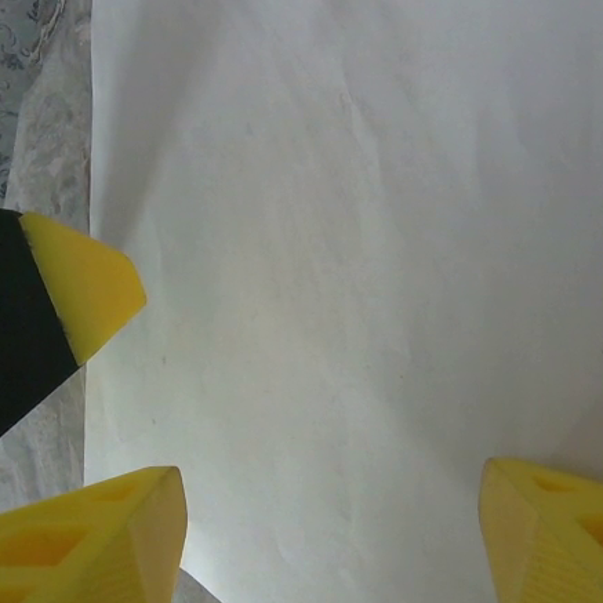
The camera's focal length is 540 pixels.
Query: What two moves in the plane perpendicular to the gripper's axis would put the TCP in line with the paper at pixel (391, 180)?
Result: 0.5 in right; 1.7 in up.
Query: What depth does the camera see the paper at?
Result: 4.6 in.
